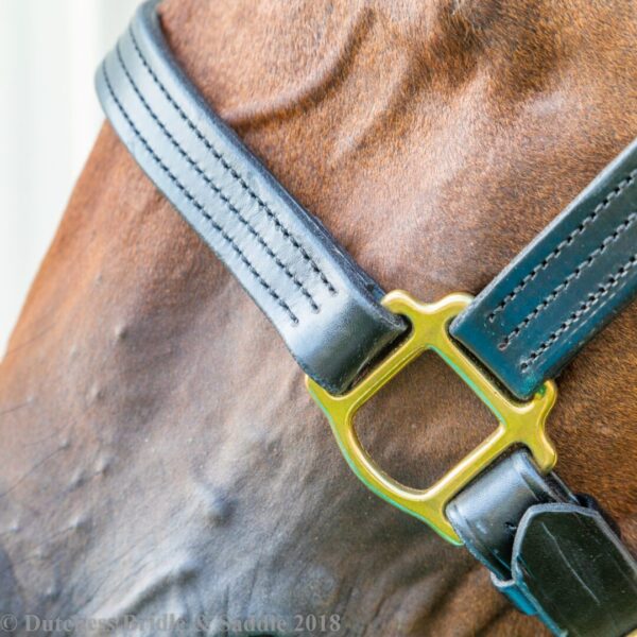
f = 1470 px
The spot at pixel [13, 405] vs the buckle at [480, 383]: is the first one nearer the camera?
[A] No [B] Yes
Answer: A
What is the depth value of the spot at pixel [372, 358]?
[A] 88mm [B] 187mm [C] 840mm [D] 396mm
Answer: D
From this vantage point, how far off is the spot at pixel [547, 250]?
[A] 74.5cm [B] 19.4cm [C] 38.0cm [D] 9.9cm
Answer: C
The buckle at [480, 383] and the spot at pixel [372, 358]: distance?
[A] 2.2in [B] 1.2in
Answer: B
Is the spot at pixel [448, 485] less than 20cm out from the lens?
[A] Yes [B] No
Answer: B
